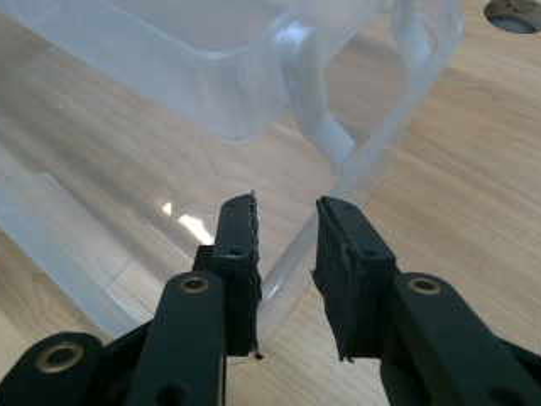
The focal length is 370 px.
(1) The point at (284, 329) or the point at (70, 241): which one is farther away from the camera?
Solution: the point at (70, 241)
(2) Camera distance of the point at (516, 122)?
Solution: 254 mm
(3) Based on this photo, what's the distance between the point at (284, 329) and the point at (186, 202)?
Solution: 99 mm
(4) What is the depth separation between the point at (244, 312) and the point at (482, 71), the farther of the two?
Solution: 201 mm
